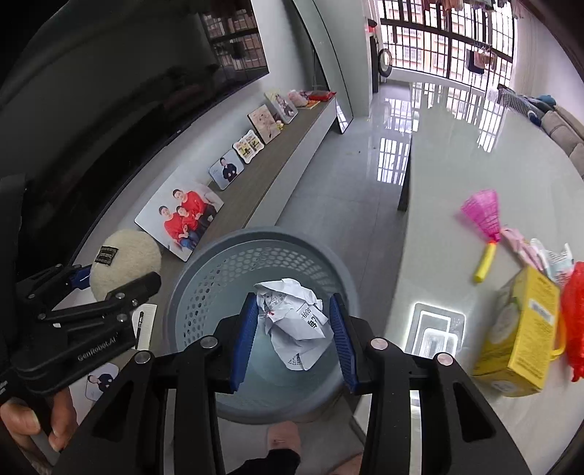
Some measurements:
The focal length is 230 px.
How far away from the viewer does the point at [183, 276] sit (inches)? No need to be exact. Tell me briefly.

Looking through the camera, the point at [183, 276] is about 12 inches away.

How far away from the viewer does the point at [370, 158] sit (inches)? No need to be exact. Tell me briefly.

Looking through the camera, the point at [370, 158] is about 58 inches away.

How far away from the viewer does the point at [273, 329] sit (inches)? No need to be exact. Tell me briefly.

Looking through the camera, the point at [273, 329] is about 4 inches away.

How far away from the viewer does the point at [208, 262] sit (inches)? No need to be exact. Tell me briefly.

Looking through the camera, the point at [208, 262] is about 13 inches away.

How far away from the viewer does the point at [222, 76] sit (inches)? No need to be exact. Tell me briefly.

Looking through the camera, the point at [222, 76] is about 27 inches away.

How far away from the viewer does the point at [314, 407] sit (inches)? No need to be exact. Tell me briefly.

Looking through the camera, the point at [314, 407] is about 7 inches away.

